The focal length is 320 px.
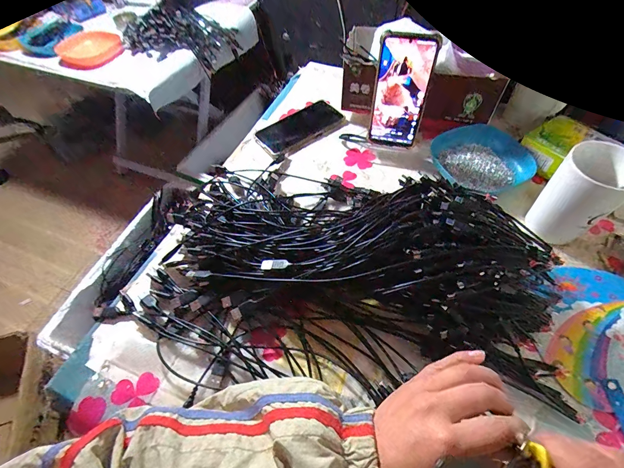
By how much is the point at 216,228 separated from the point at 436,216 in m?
0.273

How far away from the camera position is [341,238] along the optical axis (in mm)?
372

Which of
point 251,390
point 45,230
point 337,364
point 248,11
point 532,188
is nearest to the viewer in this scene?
point 251,390

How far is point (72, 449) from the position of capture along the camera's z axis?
0.248m

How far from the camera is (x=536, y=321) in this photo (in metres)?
0.356

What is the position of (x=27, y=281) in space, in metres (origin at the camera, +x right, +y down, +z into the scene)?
(-0.943, 0.158, 1.073)

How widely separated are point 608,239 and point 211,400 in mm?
541

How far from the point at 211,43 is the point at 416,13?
588 millimetres

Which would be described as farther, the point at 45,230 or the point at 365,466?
the point at 45,230

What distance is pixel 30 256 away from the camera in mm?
1059

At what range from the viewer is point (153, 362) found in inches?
14.74

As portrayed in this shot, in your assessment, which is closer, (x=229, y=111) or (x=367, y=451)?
(x=367, y=451)

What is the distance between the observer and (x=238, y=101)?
115.6 centimetres

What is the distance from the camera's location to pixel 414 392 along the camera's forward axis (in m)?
0.261

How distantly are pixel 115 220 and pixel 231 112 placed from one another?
0.564 m

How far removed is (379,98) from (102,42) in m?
0.670

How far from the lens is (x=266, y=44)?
3.625ft

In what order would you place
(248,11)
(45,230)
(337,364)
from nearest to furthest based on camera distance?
(337,364) → (248,11) → (45,230)

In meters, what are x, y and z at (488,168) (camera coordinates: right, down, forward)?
(0.281, -0.105, 0.516)

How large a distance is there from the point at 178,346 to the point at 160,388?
0.047 m

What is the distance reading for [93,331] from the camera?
1.328ft

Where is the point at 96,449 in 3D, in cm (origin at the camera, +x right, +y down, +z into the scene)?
(-16.9, 16.9, 25.4)

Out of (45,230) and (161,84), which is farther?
(45,230)
